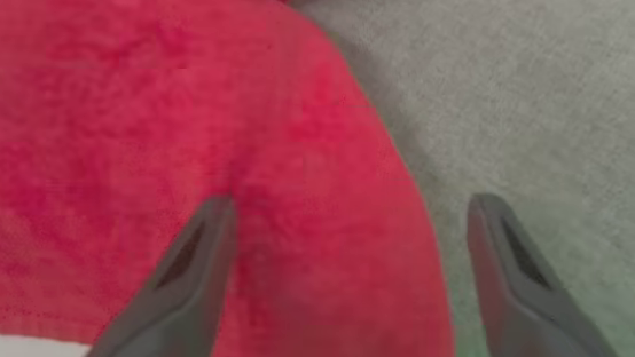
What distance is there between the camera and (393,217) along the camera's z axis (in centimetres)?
11.2

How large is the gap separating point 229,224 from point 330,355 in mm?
33

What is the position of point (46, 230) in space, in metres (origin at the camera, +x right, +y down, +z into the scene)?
(-0.060, 0.011, 0.130)

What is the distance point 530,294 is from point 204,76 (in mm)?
72

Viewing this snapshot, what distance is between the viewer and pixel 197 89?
11.4cm

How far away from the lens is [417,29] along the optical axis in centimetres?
16.5

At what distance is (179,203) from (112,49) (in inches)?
1.35

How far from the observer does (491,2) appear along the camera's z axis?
163 mm

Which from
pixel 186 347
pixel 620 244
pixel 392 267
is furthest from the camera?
pixel 620 244

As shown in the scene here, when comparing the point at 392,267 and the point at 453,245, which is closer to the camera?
the point at 392,267

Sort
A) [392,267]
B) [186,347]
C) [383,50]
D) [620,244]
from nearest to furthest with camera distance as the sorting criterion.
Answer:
1. [186,347]
2. [392,267]
3. [620,244]
4. [383,50]

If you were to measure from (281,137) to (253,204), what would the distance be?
0.048 ft

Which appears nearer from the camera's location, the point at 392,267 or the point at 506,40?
the point at 392,267

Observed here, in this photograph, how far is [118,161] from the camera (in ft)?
0.402

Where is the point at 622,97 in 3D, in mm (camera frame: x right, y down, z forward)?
(80, -21, 144)

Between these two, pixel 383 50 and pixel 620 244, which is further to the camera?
pixel 383 50

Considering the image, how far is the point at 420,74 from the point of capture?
15.9 cm

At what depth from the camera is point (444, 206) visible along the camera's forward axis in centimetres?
14.4

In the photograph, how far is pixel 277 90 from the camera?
0.113 m

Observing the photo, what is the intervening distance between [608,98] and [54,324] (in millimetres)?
146

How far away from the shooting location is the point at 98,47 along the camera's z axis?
0.115m

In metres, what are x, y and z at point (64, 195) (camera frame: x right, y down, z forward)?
(-0.055, 0.003, 0.127)

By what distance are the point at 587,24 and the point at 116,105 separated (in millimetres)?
127
